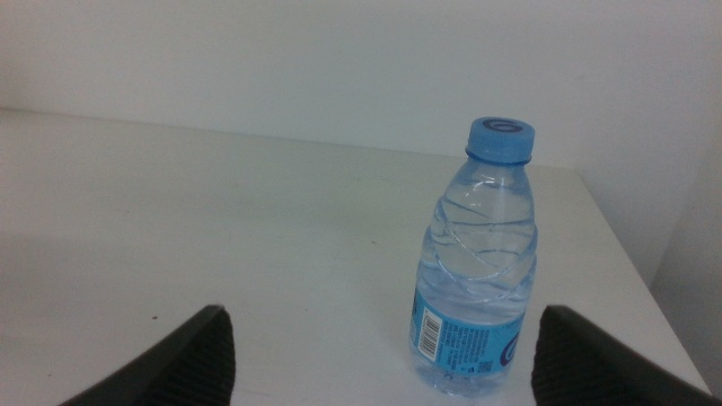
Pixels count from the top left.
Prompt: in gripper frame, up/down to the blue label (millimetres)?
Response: 97 mm down

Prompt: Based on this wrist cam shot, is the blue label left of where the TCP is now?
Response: no

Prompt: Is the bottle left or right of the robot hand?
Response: right

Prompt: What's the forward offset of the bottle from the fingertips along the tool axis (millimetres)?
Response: 135 mm

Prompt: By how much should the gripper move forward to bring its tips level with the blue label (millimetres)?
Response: 134 mm

